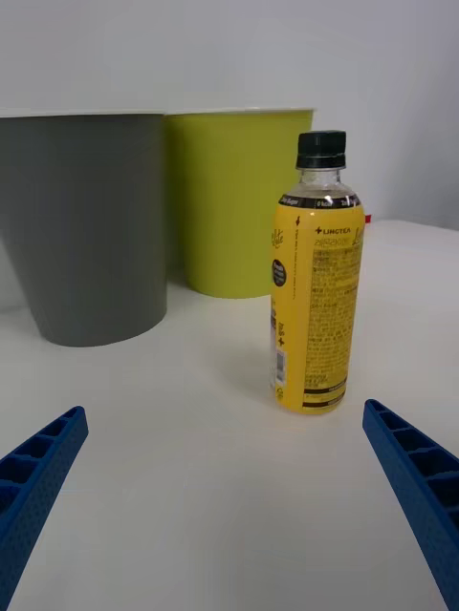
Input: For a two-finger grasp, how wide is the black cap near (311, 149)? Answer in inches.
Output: ~1.1 inches.
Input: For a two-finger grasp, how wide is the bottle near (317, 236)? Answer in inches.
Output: ~2.3 inches.
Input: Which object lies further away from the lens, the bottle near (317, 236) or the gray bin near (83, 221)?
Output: The gray bin.
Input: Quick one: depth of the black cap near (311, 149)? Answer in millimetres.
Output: ~230 millimetres.
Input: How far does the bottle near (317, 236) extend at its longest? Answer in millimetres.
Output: ~201 millimetres.
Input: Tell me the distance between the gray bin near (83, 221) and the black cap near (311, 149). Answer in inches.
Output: ~8.5 inches.
